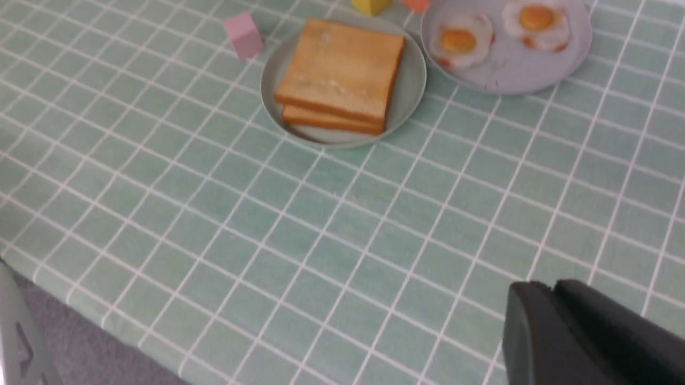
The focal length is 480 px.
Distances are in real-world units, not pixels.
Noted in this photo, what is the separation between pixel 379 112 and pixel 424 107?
0.071 metres

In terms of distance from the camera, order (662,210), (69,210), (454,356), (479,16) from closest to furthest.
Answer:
1. (454,356)
2. (662,210)
3. (69,210)
4. (479,16)

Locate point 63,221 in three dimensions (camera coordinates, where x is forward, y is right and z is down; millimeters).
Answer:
(523, -310, 21)

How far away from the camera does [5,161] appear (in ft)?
1.859

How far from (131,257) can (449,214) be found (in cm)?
32.3

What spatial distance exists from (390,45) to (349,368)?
0.335 metres

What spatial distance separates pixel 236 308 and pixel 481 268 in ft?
0.763

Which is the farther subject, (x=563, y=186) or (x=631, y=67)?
(x=631, y=67)

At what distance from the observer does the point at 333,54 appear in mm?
526

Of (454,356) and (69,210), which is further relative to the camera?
(69,210)

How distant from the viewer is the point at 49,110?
59.6 centimetres

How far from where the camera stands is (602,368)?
8.2 centimetres

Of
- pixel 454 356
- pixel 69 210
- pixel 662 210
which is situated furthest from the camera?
pixel 69 210

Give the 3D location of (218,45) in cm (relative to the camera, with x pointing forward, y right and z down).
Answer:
(61.4, -17.0, -19.6)

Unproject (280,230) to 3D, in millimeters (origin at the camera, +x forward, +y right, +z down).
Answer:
(491, -73, 30)

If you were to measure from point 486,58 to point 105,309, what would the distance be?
0.479 metres

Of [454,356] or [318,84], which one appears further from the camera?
[318,84]

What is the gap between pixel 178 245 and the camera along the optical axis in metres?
0.496

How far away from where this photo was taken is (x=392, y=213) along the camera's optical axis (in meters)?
0.485

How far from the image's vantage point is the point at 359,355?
1.405 ft

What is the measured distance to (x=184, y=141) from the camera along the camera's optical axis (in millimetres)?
553

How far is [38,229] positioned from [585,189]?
566mm

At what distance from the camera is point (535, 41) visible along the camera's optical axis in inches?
21.75
